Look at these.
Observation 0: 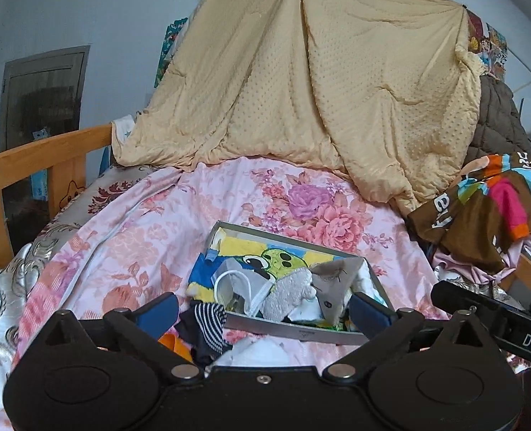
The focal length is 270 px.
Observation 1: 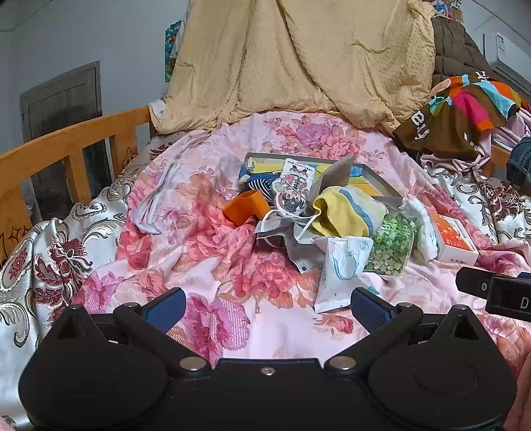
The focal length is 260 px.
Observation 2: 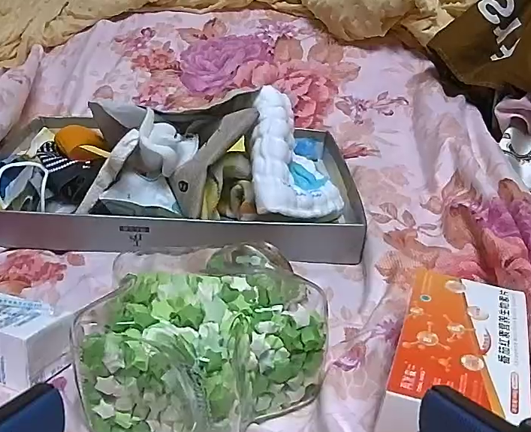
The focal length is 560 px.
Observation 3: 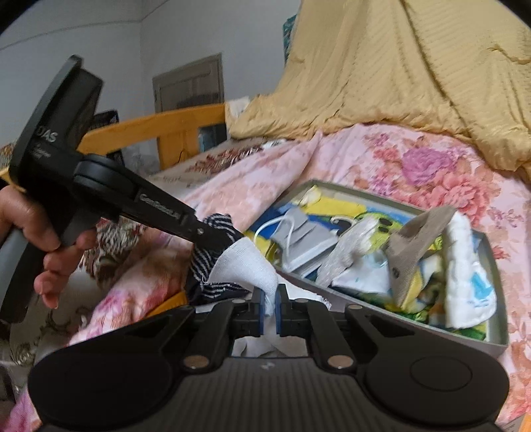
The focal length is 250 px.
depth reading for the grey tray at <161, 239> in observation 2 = 42.0 centimetres
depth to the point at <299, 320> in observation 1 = 23.6 centimetres
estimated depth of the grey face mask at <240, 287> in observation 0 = 35.1 centimetres
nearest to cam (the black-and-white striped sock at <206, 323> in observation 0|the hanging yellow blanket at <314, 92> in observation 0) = the black-and-white striped sock
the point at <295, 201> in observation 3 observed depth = 41.0 centimetres
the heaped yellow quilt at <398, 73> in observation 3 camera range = 54.8 centimetres
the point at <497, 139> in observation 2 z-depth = 65.9 centimetres
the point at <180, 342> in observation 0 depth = 25.9 centimetres
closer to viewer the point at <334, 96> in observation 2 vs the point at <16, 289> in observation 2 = the point at <16, 289> in observation 2
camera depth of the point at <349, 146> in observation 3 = 53.0 centimetres
